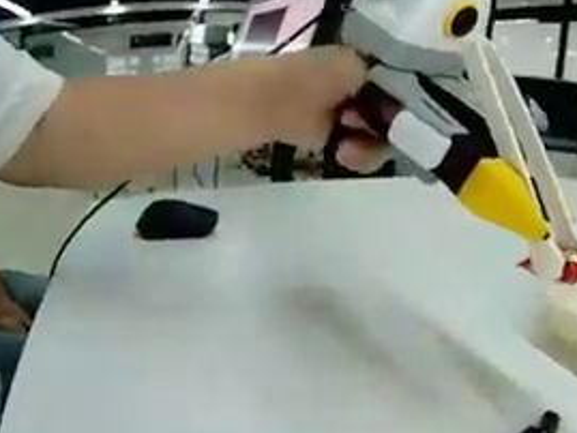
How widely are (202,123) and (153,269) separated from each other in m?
0.174

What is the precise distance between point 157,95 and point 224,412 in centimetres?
21.6

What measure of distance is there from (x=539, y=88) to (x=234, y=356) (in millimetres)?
2865

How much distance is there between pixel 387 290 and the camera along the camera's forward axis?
1.214 feet

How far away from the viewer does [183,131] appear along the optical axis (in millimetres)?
315

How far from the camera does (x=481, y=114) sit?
9.68 inches

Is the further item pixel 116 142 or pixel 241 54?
pixel 241 54

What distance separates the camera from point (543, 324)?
11.95 inches

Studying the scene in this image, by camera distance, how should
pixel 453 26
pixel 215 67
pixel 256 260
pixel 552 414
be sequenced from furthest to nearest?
pixel 256 260
pixel 215 67
pixel 453 26
pixel 552 414

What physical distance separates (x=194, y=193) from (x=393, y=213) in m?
0.313

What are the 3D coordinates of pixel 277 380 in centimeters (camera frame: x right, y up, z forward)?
(-0.9, -9.5, 25.6)

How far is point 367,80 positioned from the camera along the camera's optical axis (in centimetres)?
25.2

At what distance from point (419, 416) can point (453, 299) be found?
15.7 cm

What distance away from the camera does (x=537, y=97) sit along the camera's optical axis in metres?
2.422

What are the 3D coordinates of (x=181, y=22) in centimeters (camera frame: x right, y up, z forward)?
(-143.8, 235.5, 513.9)

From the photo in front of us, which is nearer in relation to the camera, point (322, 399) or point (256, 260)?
point (322, 399)

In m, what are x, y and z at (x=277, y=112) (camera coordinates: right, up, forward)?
(-0.009, 0.069, 0.300)

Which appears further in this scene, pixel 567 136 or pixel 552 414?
pixel 567 136

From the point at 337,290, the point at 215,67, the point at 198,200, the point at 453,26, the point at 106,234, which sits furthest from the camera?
the point at 198,200

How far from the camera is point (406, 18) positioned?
0.230 meters

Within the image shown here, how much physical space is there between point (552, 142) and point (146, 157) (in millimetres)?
2449

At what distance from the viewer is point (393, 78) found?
0.795ft

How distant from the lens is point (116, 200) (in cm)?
68.0
